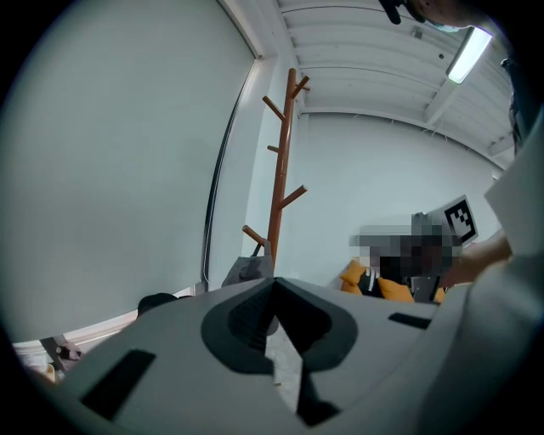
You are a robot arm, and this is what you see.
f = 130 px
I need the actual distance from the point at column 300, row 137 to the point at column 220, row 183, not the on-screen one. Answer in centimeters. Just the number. 139
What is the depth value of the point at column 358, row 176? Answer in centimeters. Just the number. 136
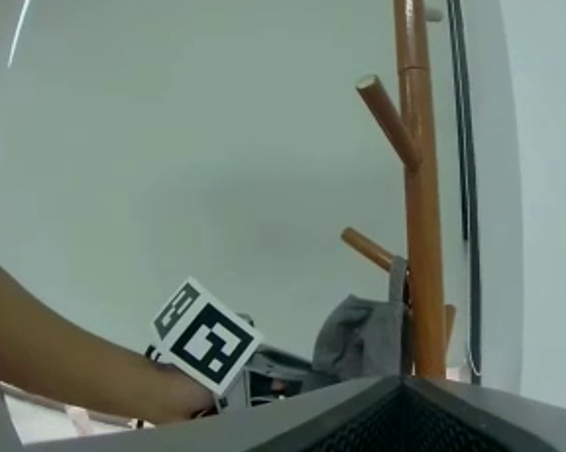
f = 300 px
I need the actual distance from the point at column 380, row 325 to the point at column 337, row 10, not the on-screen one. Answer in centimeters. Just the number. 82
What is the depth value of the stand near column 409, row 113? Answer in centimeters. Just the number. 25
